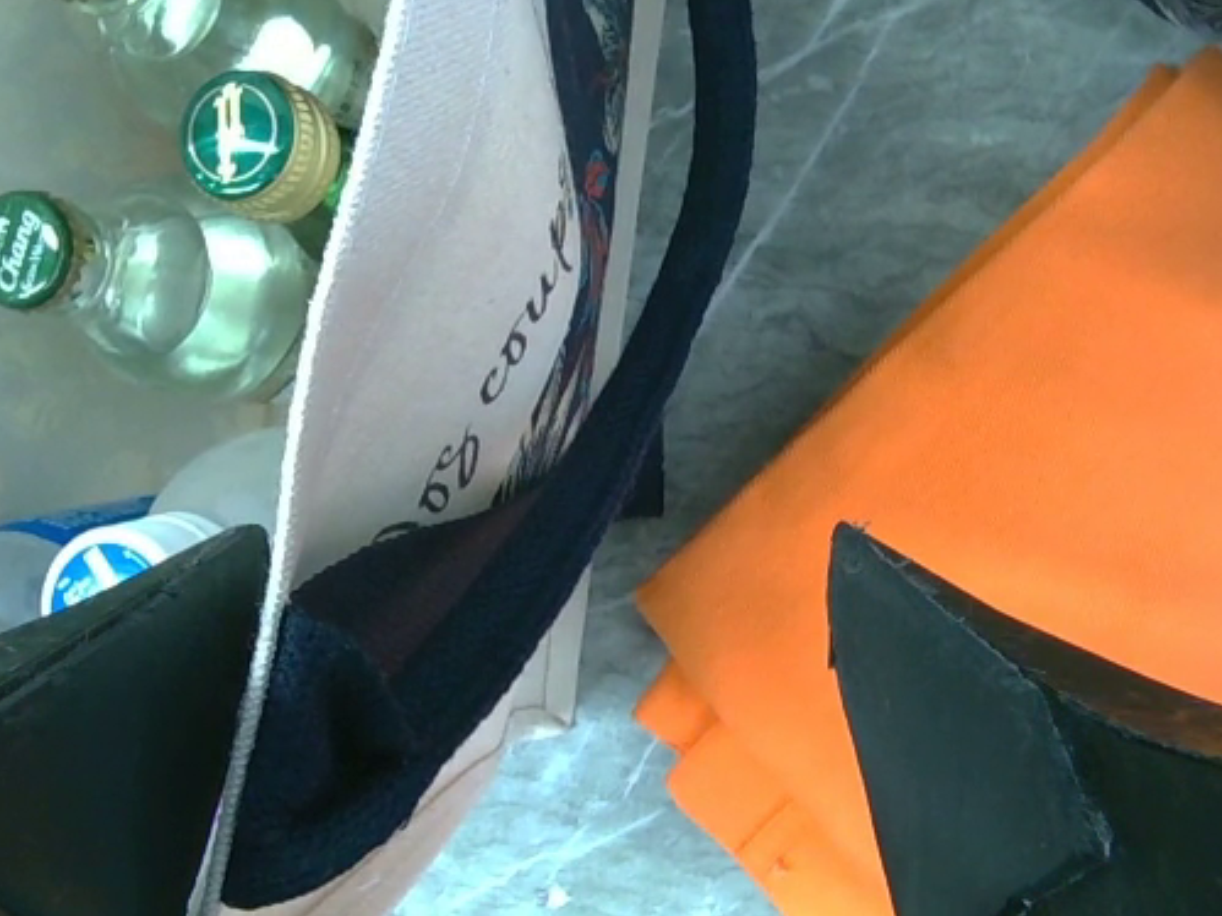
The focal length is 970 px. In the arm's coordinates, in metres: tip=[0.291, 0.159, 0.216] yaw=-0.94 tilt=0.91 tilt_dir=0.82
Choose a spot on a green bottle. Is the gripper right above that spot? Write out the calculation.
Green bottle: at (197, 1)
Where the gripper would land: (571, 538)
Offset right in the picture ≈ -0.106 m
Offset up in the picture ≈ 0.124 m
Picture right, in the arm's axes = (cos(yaw), sin(yaw)) = (cos(-0.94), sin(-0.94)) = (0.590, -0.808)
Picture up, in the arm's axes = (-sin(yaw), cos(yaw)) = (0.808, 0.590)
Move = offset right × picture right + offset up × picture up = -0.106 × (0.590, -0.808) + 0.124 × (0.808, 0.590) = (0.038, 0.159) m
Target = tip + move = (0.291, 0.159) + (0.038, 0.159) = (0.329, 0.318) m
Distance to move = √(0.038² + 0.159²) = 0.163 m
Lined up (within 0.02 m)? 0.163 ≥ 0.02, so no
